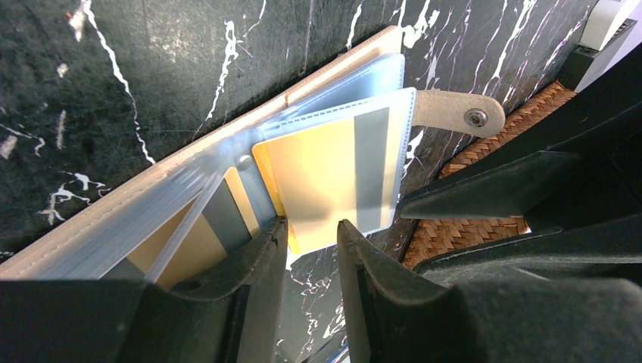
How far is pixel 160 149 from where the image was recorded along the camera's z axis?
0.294 ft

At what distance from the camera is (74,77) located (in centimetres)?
6.7

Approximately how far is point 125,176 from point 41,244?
0.025 meters

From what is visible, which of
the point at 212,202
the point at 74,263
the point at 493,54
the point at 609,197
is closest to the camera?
the point at 74,263

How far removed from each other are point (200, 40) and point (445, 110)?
11.5 centimetres

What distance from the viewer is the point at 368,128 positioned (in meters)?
0.115

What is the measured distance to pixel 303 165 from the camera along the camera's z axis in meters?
0.121

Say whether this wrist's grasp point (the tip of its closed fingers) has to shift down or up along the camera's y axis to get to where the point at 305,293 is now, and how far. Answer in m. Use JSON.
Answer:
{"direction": "down", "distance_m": 0.058}

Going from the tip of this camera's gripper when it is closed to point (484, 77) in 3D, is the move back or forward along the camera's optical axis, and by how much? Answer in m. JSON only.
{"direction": "forward", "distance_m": 0.081}

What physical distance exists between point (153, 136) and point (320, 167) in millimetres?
59

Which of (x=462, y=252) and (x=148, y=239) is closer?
(x=148, y=239)

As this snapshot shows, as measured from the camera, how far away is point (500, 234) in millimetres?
260

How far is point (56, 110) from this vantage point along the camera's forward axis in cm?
6.8

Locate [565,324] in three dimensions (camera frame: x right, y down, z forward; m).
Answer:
(0.024, 0.013, 0.031)

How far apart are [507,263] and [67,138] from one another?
145mm

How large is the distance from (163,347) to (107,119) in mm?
59

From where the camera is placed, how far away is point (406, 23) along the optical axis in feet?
0.440

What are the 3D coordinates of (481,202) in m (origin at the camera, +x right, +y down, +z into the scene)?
(0.081, 0.009, 0.159)

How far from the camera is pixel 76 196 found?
81 mm

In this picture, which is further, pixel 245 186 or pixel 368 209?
pixel 368 209

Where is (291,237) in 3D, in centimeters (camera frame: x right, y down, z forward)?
(-1.1, 2.6, 15.8)

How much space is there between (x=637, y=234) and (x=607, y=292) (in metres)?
0.106

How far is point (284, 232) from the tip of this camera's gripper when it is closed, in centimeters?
1.7

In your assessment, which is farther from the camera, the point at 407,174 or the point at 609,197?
the point at 407,174

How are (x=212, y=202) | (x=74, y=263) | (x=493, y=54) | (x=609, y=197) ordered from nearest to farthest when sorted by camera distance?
(x=74, y=263), (x=212, y=202), (x=609, y=197), (x=493, y=54)

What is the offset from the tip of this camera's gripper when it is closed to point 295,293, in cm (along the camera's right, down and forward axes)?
(-1.0, 5.4, 6.6)

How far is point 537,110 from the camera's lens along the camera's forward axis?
1.125 ft
